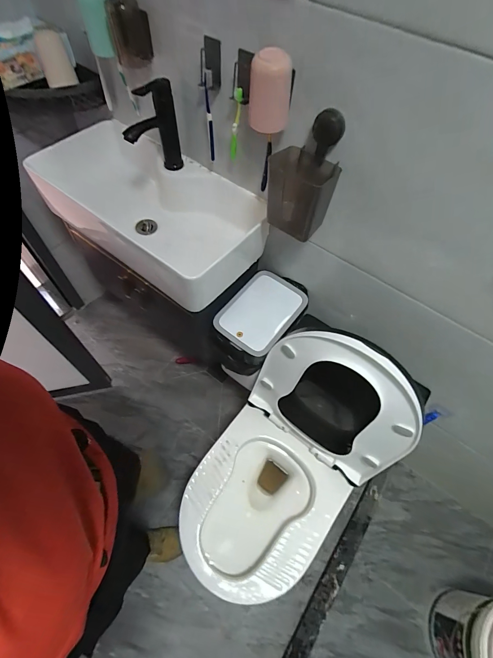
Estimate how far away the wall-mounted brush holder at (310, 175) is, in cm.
62.0
